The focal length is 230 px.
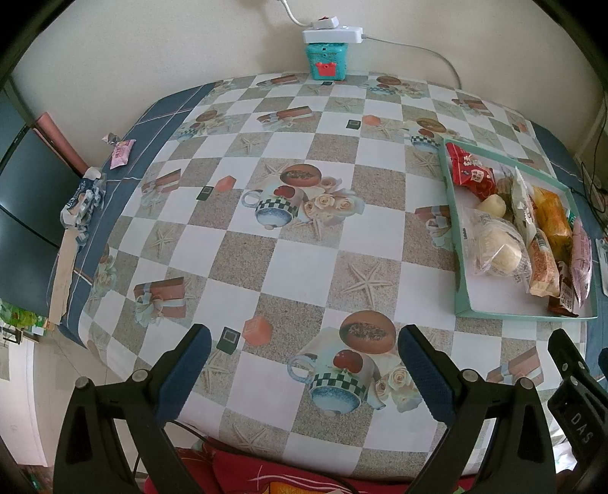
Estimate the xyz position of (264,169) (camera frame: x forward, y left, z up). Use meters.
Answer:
(0.295, 0.051, 0.123)

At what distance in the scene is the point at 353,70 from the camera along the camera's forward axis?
0.393 m

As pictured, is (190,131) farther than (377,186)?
Yes

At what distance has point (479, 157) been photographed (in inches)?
9.45

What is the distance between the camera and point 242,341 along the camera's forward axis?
8.35 inches

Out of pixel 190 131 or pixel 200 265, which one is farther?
pixel 190 131

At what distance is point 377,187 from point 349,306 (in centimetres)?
14.5

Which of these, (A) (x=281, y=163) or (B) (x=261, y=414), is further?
(A) (x=281, y=163)

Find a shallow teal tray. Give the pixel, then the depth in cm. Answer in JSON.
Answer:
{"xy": [460, 262], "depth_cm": 18.6}

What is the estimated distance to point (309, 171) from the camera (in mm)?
282

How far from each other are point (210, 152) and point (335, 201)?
0.230 metres

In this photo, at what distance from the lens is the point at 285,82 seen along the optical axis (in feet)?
1.322

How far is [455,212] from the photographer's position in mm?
202

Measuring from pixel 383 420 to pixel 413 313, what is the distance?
10.5 cm

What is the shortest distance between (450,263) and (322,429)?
20.5 centimetres

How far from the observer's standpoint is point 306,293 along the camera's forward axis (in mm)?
223

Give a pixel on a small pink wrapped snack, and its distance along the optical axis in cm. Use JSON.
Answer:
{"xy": [122, 153], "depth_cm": 37.3}

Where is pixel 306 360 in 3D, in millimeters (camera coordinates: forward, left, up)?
(198, -3, -90)

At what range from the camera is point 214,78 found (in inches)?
18.42

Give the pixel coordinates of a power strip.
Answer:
(332,35)
